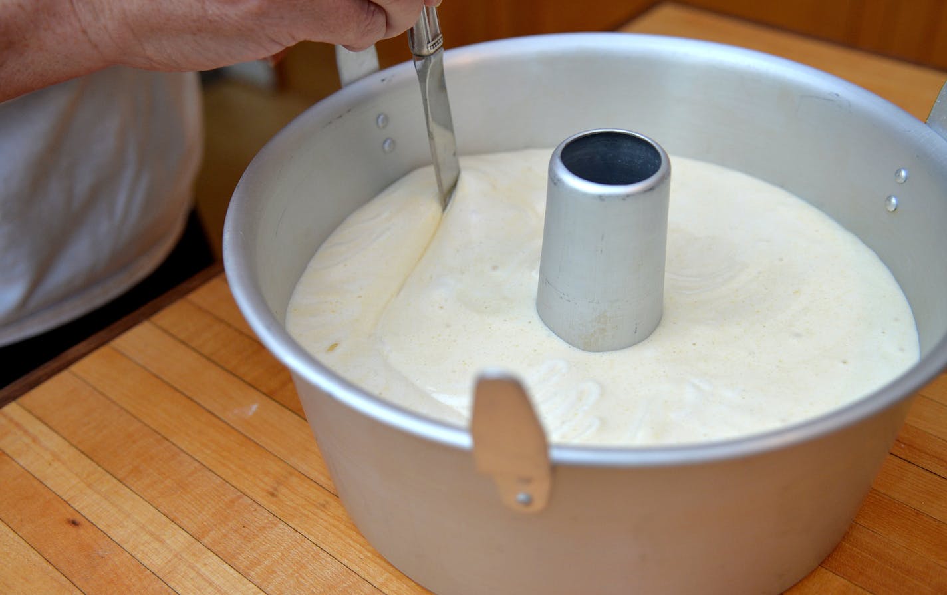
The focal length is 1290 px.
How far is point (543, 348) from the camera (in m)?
0.500
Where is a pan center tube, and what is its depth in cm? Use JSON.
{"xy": [604, 239], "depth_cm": 47.0}
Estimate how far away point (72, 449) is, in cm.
51.7
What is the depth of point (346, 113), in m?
0.538
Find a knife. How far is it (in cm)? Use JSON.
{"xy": [435, 100], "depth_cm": 53.8}
